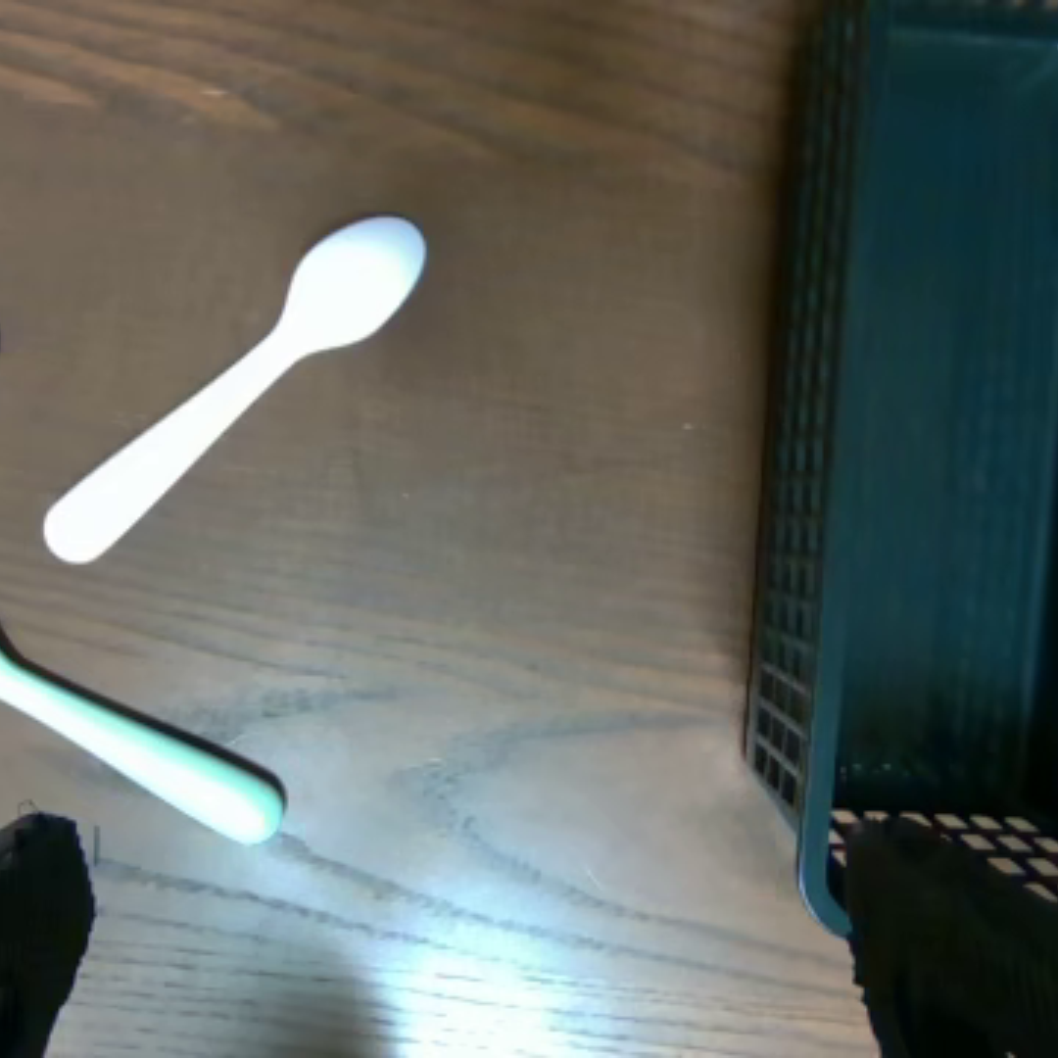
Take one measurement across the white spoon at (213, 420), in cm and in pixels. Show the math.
True span ≈ 15.9 cm
Opposite edges: (71, 563), (410, 224)
Span in the image = √((410 - 71)² + (563 - 224)²) = 479 px
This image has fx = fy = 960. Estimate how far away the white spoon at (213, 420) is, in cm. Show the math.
Depth = focal length × true span / span in the image = 960 × 15.9 / 479 = 31.9 cm
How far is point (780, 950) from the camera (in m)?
0.34
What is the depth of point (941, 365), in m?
0.33
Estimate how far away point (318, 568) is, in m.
0.32
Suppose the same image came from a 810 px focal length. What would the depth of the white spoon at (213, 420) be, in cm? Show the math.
Depth = focal length × true span / span in the image = 810 × 15.9 / 479 = 26.9 cm
